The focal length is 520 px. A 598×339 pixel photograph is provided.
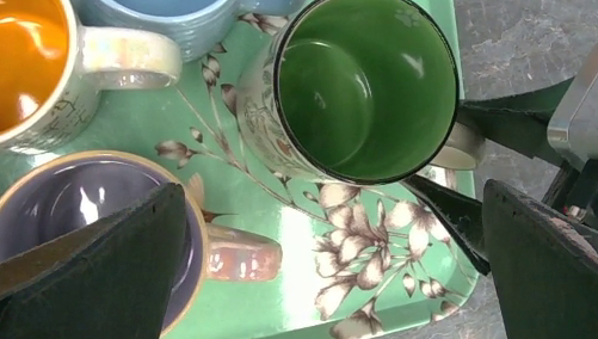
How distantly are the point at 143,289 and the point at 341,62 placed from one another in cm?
23.4

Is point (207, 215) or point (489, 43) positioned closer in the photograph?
point (207, 215)

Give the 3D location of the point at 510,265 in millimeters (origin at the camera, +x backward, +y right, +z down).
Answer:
(-124, 51, 23)

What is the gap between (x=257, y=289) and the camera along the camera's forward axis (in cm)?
35.4

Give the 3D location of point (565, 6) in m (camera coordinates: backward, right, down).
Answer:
(-0.428, 0.235, -0.143)

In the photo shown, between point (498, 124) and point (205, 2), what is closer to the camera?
point (498, 124)

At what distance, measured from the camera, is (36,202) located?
0.283 metres

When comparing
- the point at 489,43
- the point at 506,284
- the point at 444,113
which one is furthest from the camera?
the point at 489,43

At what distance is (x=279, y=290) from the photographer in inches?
14.09

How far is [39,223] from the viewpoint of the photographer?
0.298 meters

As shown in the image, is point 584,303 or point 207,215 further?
point 207,215

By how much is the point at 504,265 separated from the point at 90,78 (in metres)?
0.191

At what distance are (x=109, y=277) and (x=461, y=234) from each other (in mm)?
181

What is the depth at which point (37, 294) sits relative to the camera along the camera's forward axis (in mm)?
81

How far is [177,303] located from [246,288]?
128 millimetres

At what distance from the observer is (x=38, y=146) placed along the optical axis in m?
0.270

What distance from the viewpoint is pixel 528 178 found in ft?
1.370

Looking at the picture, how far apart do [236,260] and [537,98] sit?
0.534 feet

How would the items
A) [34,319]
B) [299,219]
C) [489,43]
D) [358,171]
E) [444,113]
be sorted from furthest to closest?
[489,43]
[299,219]
[358,171]
[444,113]
[34,319]

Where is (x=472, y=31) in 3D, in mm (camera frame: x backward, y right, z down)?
(-402, 140, -112)

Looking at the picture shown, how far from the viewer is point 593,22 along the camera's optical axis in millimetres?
437

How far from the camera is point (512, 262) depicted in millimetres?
122

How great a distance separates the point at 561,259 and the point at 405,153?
189 millimetres
